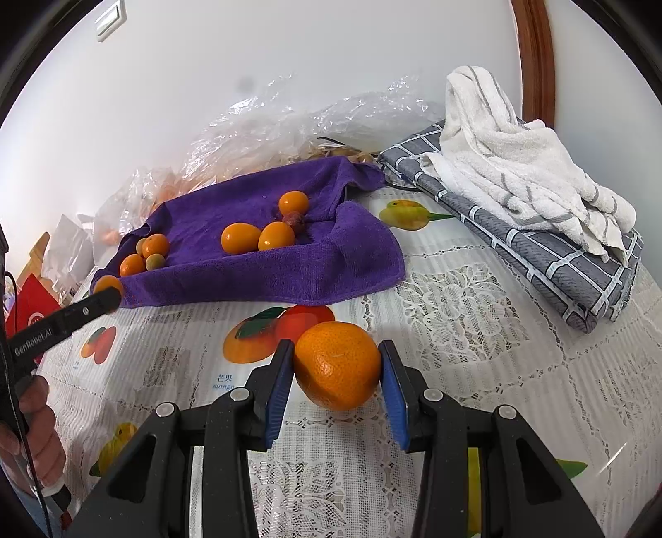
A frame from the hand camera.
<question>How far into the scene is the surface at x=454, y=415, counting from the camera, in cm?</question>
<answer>6.5 centimeters.</answer>
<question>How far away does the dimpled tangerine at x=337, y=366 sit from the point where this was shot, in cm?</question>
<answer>9.7 centimeters.</answer>
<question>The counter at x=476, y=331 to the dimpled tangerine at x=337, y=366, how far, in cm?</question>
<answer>9.6 centimeters.</answer>
